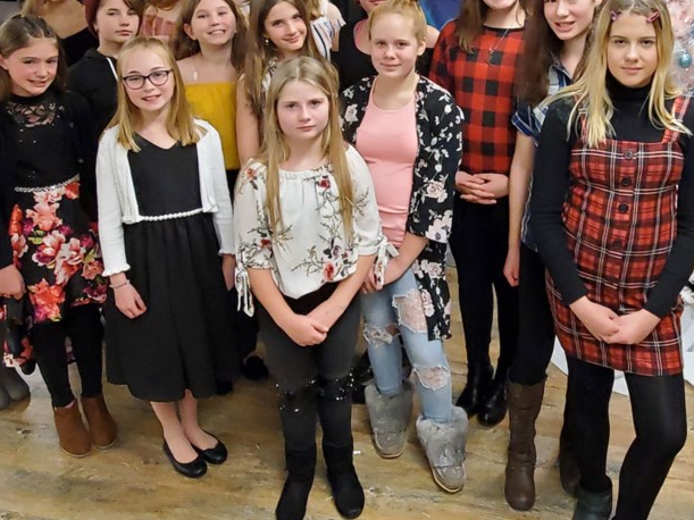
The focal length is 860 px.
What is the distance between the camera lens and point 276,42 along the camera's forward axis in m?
2.09

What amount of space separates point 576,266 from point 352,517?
858mm

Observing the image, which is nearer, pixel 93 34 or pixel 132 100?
pixel 132 100

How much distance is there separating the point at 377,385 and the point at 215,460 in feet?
1.64

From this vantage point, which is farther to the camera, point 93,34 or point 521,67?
point 93,34

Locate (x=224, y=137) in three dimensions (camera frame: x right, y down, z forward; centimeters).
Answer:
(-32, -32, 225)

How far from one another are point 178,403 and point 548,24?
1.42 meters

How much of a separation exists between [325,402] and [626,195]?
2.82 feet

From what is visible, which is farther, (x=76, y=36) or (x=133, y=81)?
(x=76, y=36)

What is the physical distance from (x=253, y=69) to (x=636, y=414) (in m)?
1.17

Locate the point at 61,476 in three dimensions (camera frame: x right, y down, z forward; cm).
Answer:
(-79, 60, 235)

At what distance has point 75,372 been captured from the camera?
2.85 m

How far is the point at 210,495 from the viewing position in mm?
2268

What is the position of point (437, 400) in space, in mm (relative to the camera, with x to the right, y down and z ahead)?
(236, 366, 2263)

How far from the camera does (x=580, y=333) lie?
184 centimetres

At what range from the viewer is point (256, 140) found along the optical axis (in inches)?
84.7

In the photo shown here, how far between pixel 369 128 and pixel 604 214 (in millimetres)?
584

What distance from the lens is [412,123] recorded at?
200cm

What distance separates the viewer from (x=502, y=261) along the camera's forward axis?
2.24 m

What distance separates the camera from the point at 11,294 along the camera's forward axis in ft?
7.01

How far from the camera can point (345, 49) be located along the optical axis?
2292 mm
